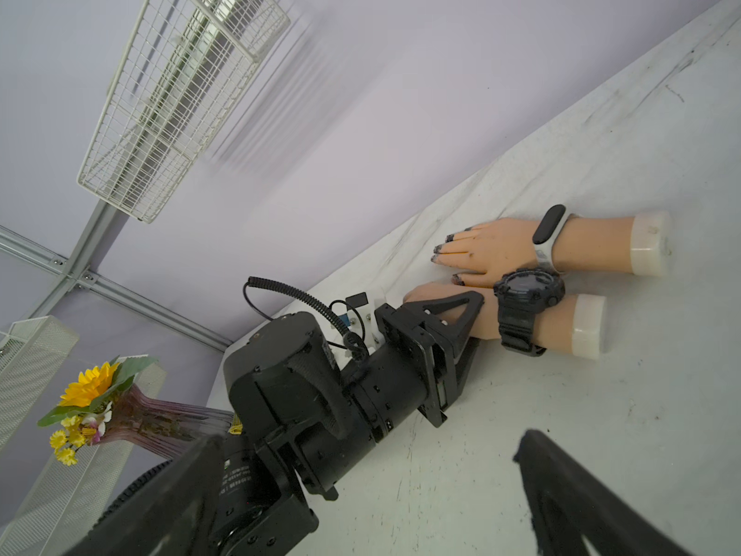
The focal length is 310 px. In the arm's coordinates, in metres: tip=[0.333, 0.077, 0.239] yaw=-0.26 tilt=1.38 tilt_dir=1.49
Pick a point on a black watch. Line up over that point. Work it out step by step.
Black watch: pixel (527, 293)
Going straight down, the gripper lands: below the image
Error right in the image ≈ 0.041 m
Error up in the image ≈ 0.143 m
Image right, in the arm's axes = (cos(yaw), sin(yaw)) = (cos(-0.26), sin(-0.26)) = (0.966, -0.257)
Image up, in the arm's axes = (-sin(yaw), cos(yaw)) = (0.257, 0.966)
Move = error right × image right + error up × image up = 0.041 × (0.966, -0.257) + 0.143 × (0.257, 0.966) = (0.076, 0.128) m
New position = tip + move = (0.333, 0.077) + (0.076, 0.128) = (0.409, 0.205) m
Length of the move = √(0.076² + 0.128²) = 0.149 m
Already lined up (within 0.02 m)? 0.149 ≥ 0.02, so no
